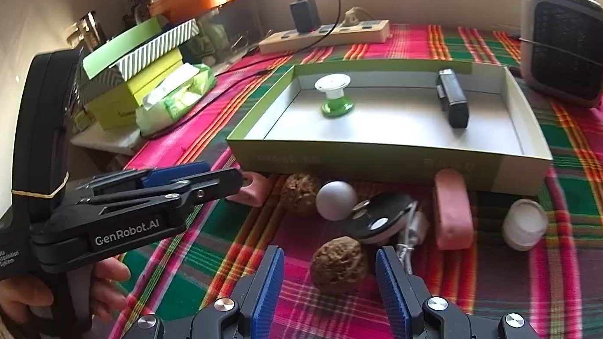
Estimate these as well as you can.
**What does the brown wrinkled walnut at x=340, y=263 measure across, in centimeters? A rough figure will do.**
3 centimeters

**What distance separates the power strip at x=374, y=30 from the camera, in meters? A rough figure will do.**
0.39 meters

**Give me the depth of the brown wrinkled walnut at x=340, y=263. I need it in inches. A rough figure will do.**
5 inches

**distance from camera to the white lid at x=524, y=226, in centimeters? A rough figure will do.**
12 centimeters

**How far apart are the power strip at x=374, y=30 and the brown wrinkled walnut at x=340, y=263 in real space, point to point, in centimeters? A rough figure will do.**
40 centimeters

